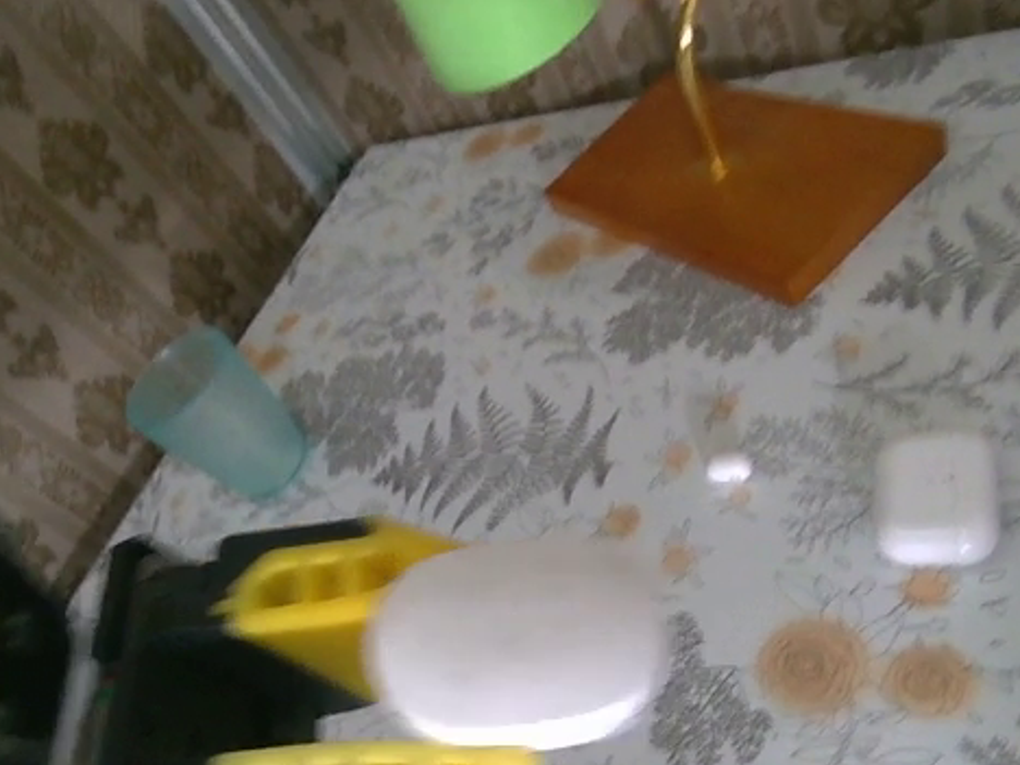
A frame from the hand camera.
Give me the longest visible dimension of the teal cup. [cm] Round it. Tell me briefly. 11 cm or so.
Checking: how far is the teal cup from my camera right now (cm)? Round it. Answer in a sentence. It's about 48 cm away.
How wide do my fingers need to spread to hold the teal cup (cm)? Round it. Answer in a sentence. It measures about 7 cm.
